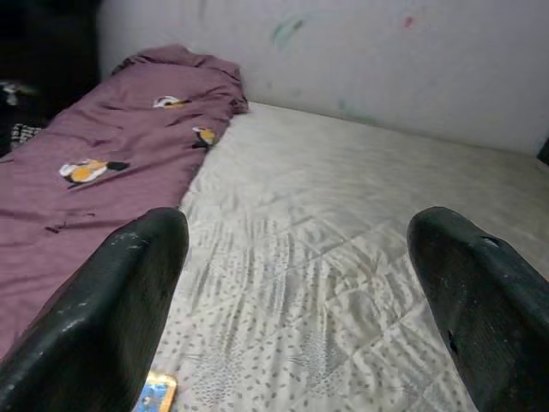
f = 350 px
[request] I need the depth offset of the spot at pixel column 267, row 308 relative to the spot at pixel column 166, row 389, please. No need to be exact. Answer in a sentence.
[reply] The depth gap between the spot at pixel column 166, row 389 and the farther spot at pixel column 267, row 308 is 14 centimetres.
[request] What depth does the camera see the spot at pixel column 66, row 146 at? No need to be exact. Answer in a sentence.
[reply] The camera depth at the spot at pixel column 66, row 146 is 83 centimetres.
[request] The spot at pixel column 492, row 348: more than 20 centimetres from the lens or not?
[reply] no
